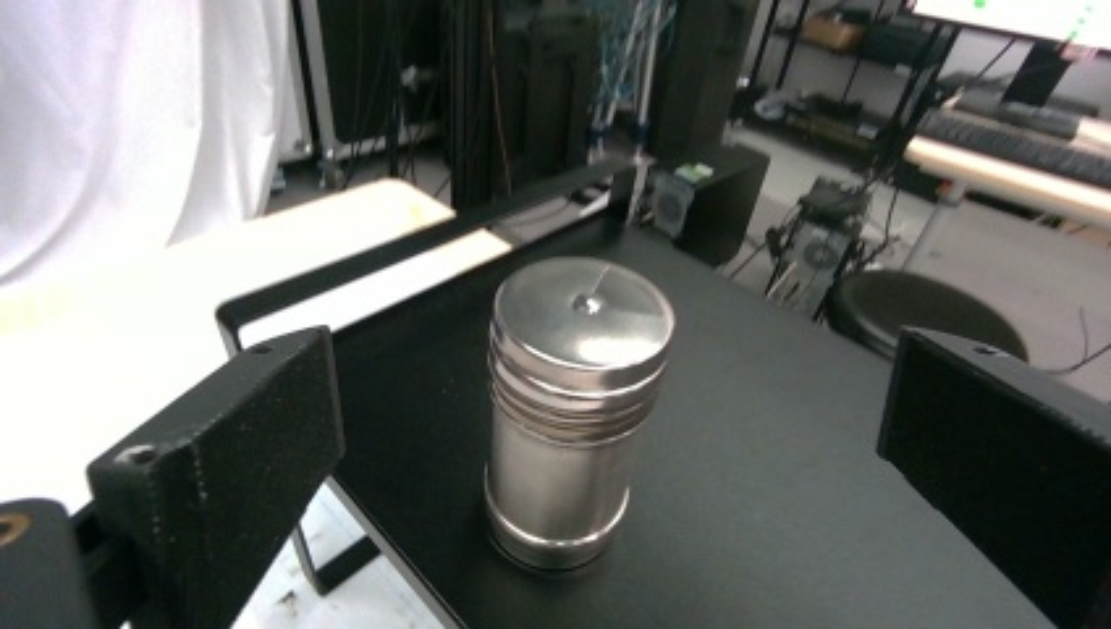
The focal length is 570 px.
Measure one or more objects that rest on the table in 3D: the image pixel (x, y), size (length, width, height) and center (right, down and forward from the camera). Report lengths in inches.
silver metal canister: [577, 347], [1.5, 1.5, 3.1], [0.1, 1.2, 5.9] in

